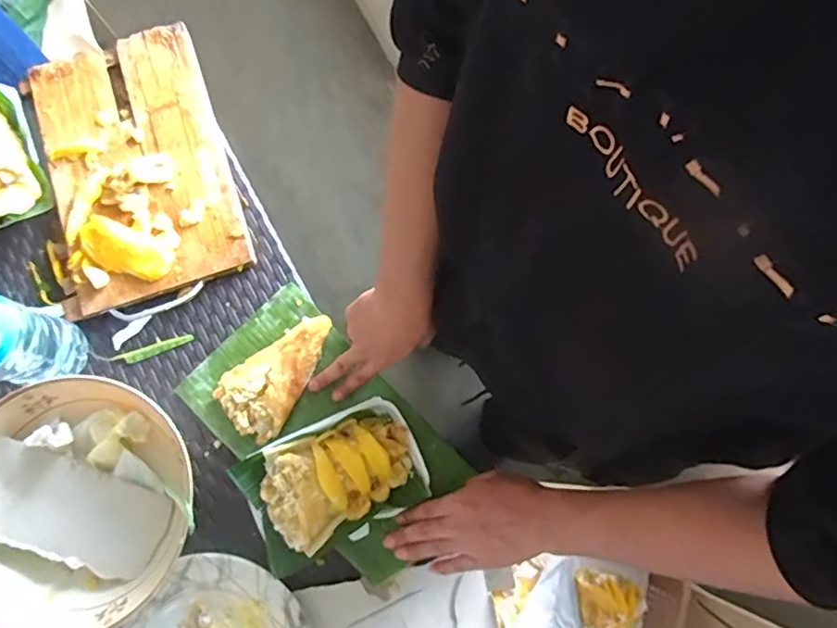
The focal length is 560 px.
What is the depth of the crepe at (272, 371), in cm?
62.6
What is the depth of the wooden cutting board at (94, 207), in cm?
68.1
